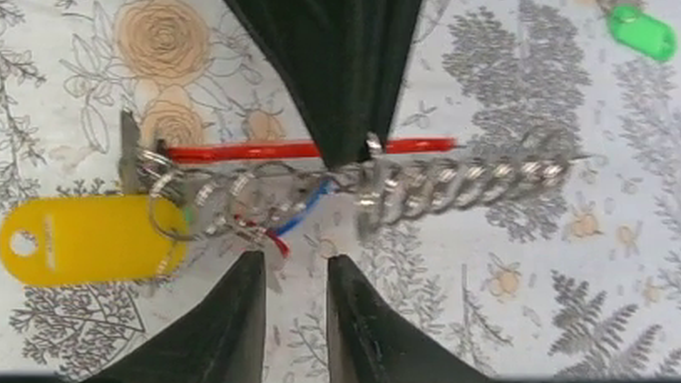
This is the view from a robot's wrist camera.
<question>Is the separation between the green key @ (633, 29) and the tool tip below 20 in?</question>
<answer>yes</answer>
